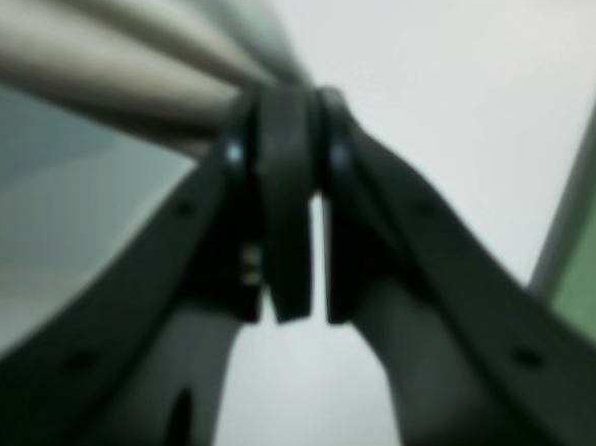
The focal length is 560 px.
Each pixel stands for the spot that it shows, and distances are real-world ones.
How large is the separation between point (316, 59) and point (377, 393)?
13.8 cm

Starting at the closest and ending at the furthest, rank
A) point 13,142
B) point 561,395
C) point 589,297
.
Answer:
point 561,395 < point 13,142 < point 589,297

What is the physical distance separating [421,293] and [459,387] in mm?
12

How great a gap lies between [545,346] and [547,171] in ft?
0.68

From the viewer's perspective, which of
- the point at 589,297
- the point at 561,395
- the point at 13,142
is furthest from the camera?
the point at 589,297

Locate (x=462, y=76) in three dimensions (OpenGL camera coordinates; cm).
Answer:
(6.5, 5.8, -21.6)

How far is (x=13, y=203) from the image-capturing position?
0.550 ft

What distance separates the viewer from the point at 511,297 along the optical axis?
0.220 feet

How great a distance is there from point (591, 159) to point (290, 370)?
165mm

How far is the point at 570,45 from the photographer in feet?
0.76

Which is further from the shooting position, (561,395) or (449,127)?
(449,127)

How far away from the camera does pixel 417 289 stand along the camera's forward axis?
0.07 meters

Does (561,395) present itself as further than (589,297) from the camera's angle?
No

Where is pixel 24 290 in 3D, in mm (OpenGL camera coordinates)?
(-83, -20, -175)

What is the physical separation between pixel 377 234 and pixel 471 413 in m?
0.03

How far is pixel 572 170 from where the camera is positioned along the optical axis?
251 mm

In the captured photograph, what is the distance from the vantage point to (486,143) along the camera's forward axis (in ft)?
0.75

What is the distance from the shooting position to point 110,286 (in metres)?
0.07

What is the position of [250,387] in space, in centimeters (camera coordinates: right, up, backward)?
(-1.7, -6.0, -21.5)

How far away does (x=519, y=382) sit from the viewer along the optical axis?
0.06 meters

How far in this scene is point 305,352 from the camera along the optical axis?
220 mm

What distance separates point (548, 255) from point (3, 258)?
220mm
